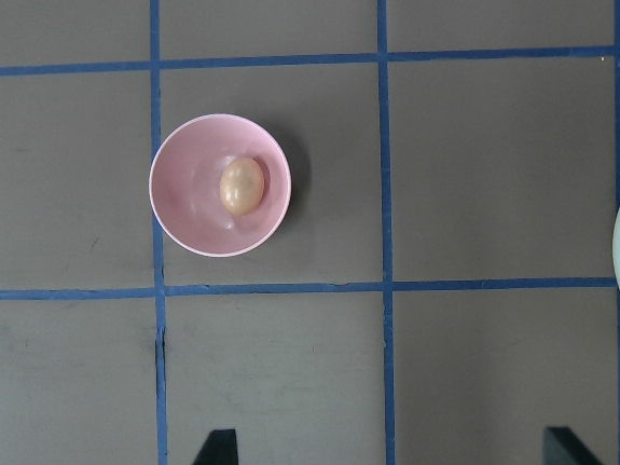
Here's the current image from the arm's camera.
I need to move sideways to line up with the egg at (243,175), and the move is twelve centimetres left.
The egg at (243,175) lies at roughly forty-nine centimetres from the camera.
